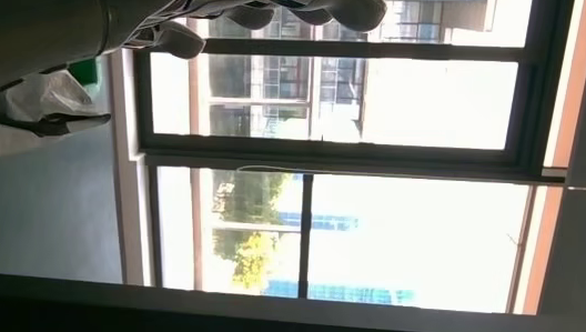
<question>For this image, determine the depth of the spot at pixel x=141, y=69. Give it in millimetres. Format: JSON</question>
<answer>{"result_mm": 2711}</answer>
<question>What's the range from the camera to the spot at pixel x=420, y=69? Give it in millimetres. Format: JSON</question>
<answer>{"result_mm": 2679}</answer>
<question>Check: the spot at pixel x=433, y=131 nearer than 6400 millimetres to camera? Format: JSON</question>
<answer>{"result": true}</answer>
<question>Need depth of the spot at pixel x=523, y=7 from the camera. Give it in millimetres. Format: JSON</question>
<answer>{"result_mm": 2540}</answer>
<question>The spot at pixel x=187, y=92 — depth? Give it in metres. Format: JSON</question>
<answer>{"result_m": 2.819}</answer>
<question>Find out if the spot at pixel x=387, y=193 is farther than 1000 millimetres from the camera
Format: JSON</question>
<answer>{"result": true}</answer>
